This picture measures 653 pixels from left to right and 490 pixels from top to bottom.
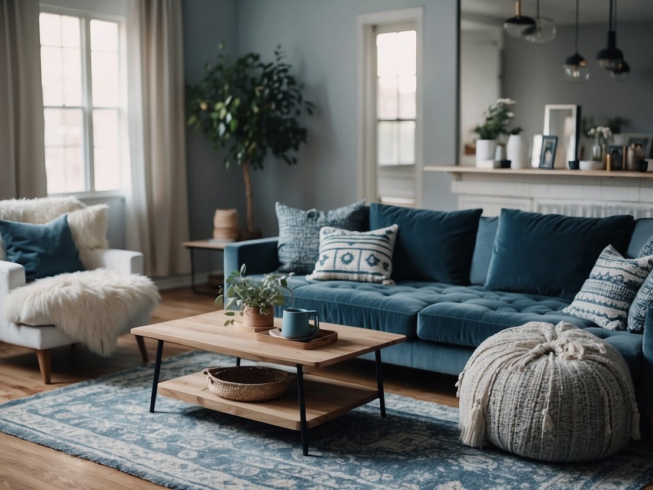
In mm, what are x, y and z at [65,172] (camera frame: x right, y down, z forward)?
(-1993, -554, 6128)

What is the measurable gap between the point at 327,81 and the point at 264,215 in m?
1.37

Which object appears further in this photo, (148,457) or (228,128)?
(228,128)

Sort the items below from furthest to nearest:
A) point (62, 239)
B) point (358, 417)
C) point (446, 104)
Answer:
point (446, 104) > point (62, 239) > point (358, 417)

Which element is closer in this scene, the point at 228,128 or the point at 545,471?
the point at 545,471

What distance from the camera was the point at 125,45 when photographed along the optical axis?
6.36 m

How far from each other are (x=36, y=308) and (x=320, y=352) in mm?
1688

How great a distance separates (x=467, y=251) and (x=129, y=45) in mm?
3319

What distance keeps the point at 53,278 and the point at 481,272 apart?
2378 mm

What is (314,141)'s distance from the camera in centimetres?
689

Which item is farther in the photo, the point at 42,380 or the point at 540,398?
the point at 42,380

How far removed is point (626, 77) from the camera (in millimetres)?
5255

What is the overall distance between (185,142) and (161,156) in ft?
1.29

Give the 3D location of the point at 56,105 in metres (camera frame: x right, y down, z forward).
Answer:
(-2.01, -1.04, 6.00)

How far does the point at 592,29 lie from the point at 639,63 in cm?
40

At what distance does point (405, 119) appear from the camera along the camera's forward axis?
6.42m

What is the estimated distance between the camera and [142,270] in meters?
4.77

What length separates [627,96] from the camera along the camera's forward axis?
526cm

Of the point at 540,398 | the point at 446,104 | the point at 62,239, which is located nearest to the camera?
the point at 540,398

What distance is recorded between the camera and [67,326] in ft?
13.7

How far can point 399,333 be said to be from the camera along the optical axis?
13.1ft

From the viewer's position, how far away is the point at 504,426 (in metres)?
3.09

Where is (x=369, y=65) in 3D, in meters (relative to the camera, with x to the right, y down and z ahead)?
(0.35, -1.45, 6.49)
